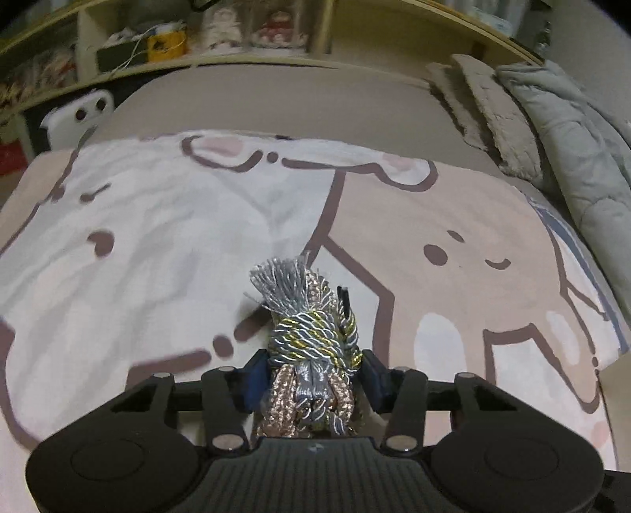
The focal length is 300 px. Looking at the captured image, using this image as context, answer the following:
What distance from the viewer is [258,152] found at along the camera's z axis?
0.285 metres

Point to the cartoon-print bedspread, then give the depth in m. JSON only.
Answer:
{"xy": [158, 237], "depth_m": 0.200}

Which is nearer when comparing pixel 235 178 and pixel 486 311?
pixel 486 311

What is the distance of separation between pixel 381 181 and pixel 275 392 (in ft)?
0.823

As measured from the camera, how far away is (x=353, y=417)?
0.390 ft

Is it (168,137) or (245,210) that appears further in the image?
(168,137)

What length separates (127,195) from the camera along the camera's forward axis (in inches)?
8.53

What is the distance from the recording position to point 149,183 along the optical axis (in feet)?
0.756

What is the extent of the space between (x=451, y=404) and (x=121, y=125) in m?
0.514

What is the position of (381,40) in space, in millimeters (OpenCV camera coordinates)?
(238, -877, 747)

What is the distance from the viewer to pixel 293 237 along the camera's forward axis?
222mm

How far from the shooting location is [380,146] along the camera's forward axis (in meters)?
0.382

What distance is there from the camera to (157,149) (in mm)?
259

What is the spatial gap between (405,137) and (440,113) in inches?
11.47

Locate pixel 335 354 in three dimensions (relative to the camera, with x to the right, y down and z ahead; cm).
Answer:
(0.9, 3.0, 12.9)

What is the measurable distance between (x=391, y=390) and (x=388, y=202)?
0.696 ft

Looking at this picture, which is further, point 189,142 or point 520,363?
point 189,142

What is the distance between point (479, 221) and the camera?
0.290 metres
